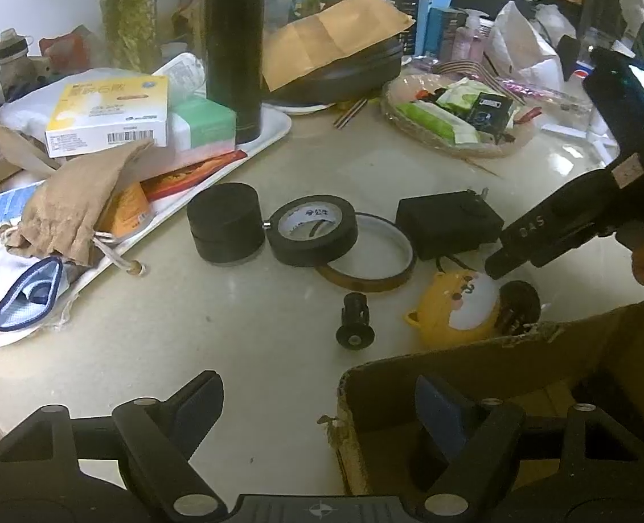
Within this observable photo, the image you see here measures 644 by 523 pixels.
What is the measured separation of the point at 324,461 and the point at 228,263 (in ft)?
0.58

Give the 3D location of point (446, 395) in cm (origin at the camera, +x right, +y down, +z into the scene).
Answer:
(3.5, 3.8, 11.1)

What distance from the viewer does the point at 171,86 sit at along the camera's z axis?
424 mm

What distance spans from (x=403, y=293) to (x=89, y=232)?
238 millimetres

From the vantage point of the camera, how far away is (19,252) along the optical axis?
250mm

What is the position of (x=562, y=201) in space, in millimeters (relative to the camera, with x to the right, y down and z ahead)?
(138, -36, 214)

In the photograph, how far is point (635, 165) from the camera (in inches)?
7.00

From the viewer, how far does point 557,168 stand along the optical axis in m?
0.51

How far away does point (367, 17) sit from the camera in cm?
49.7

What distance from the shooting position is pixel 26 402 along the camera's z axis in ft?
0.74

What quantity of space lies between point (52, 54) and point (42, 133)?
46.0 centimetres

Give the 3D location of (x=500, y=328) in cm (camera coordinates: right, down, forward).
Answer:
(12.5, 4.6, 27.5)

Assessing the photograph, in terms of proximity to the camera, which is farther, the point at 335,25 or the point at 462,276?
the point at 335,25

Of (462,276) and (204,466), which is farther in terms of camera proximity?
(462,276)

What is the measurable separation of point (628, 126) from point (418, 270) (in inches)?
8.04

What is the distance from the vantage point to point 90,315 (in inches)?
11.21

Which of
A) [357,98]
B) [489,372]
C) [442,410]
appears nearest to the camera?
[442,410]

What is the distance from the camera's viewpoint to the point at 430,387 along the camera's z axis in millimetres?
120

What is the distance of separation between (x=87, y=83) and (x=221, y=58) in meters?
0.14

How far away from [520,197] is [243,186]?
0.31 m

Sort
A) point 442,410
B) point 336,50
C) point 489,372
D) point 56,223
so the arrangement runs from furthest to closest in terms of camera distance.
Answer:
point 336,50 → point 56,223 → point 489,372 → point 442,410

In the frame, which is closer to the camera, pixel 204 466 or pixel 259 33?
pixel 204 466

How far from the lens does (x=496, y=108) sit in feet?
1.67
